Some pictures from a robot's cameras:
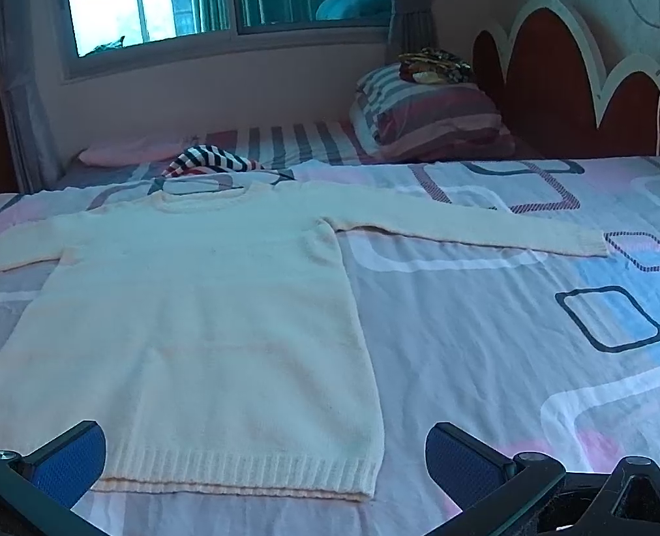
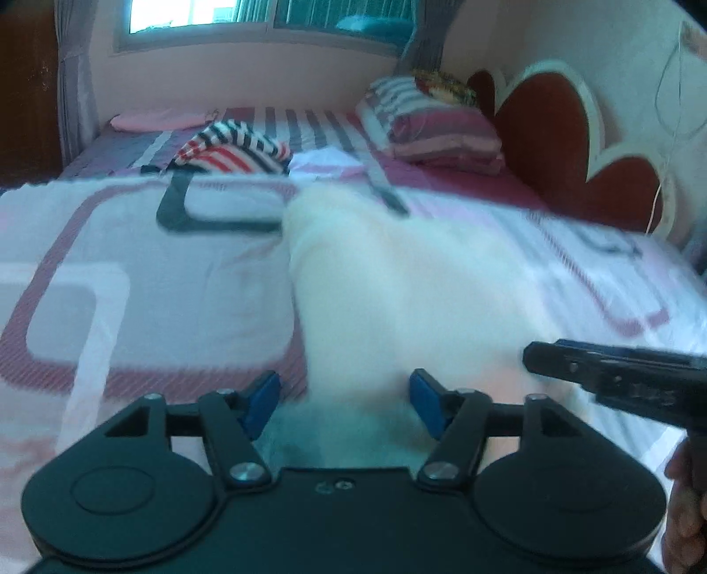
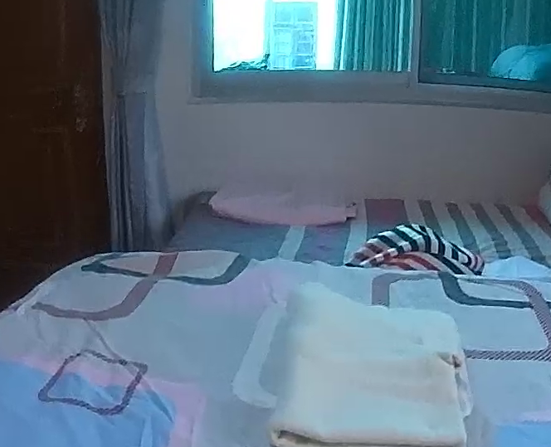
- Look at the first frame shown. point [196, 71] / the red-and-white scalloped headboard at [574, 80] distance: 1619 mm
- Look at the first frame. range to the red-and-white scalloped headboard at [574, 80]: 1384 mm
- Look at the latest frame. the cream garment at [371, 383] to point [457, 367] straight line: 102 mm
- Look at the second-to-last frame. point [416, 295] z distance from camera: 181 mm
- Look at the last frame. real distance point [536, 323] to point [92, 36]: 2104 mm
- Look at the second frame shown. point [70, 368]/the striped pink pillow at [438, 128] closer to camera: point [70, 368]
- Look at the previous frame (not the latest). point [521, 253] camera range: 328 mm
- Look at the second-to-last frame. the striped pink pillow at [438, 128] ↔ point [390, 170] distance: 280 mm
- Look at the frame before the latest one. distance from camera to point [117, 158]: 899 mm
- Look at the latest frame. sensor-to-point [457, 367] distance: 603 mm
